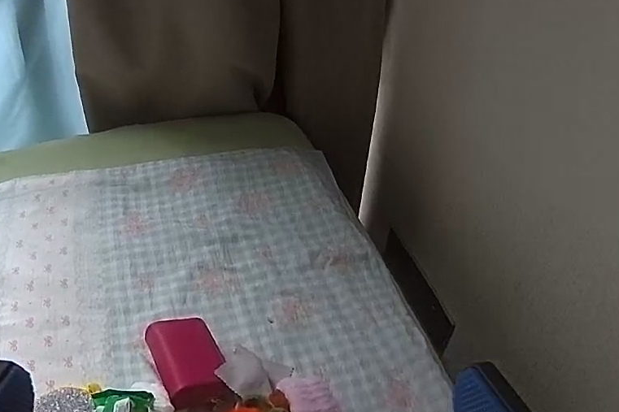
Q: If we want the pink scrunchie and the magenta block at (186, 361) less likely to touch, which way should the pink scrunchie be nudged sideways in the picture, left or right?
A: Right
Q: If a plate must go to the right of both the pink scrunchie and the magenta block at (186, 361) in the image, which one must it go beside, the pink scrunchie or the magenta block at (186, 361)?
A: The pink scrunchie
